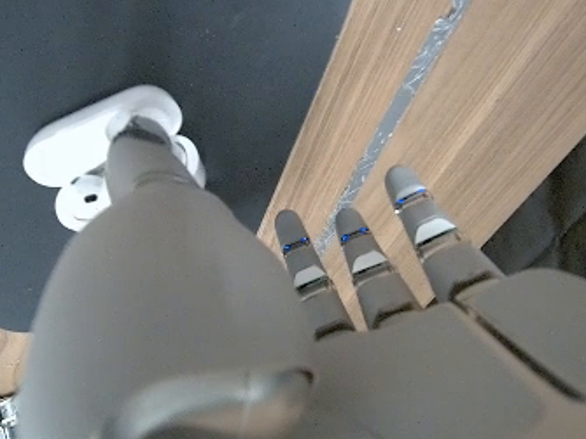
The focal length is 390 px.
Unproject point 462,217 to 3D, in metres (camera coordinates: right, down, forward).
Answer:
(0.193, 0.000, 0.470)

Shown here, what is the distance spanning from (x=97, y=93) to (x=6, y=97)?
0.098 feet

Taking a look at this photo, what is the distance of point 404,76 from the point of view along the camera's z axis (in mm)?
296

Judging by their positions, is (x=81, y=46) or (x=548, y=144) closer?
(x=81, y=46)

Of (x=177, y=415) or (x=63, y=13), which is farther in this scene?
(x=63, y=13)

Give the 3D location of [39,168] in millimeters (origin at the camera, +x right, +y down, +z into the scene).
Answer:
(-99, -18, 144)

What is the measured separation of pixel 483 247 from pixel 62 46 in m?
0.540

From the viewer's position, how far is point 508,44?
0.316 metres

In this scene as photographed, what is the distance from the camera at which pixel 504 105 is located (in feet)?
1.191

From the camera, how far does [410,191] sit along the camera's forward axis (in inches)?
4.96

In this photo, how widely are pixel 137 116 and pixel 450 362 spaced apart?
13.0cm

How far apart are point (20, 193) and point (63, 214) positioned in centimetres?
1.8

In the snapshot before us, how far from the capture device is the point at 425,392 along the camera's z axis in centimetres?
6.1

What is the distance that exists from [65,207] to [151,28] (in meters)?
0.079

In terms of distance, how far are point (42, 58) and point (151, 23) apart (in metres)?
0.038

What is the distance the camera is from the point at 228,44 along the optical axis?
0.496 feet

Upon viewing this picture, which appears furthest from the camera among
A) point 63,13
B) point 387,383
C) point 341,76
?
point 341,76

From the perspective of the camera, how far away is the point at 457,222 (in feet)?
1.545

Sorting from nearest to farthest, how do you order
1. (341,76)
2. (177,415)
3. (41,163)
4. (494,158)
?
(177,415) < (41,163) < (341,76) < (494,158)

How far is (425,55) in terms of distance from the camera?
0.954 feet

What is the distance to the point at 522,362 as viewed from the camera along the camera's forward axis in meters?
0.065

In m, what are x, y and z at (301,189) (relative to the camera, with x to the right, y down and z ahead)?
(0.006, -0.022, 0.330)

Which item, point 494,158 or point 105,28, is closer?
point 105,28
